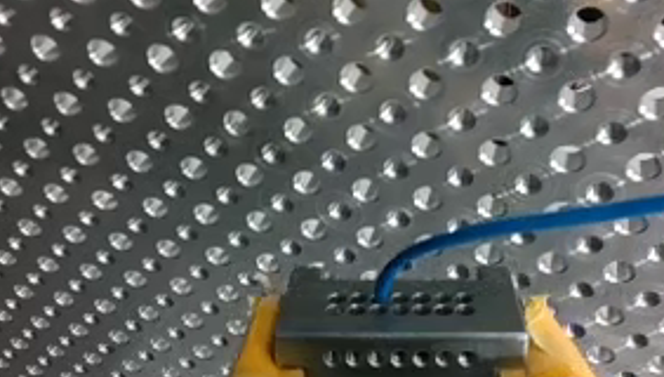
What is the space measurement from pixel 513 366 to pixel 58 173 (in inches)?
7.70

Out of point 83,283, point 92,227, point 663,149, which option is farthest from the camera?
point 83,283

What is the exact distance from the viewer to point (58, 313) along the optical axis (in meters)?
0.325

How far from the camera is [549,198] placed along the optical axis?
203 mm

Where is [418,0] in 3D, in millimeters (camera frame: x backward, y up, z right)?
(-180, 47, 22)

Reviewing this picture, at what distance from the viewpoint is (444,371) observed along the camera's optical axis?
123mm

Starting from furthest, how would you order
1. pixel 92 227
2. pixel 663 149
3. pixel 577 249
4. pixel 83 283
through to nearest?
pixel 83 283
pixel 92 227
pixel 577 249
pixel 663 149

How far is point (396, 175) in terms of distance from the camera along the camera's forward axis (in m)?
0.216

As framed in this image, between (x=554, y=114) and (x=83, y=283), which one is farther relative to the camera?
(x=83, y=283)

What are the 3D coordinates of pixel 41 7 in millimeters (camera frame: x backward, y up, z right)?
(-219, 53, -85)

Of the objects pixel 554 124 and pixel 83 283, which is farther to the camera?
pixel 83 283

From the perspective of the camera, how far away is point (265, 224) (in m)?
0.248

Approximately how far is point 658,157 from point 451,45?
0.207ft

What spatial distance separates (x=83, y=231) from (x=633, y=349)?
0.682ft

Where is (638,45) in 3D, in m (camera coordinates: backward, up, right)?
(-0.169, 0.034, 0.074)

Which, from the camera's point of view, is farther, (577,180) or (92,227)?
(92,227)

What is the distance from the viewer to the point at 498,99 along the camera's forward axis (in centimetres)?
19.0

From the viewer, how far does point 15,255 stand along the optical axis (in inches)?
12.07

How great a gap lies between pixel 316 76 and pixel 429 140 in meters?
0.037

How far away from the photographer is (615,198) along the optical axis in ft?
0.644

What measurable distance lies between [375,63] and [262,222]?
0.259ft

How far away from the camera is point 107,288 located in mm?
300

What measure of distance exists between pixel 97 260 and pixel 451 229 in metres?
0.148
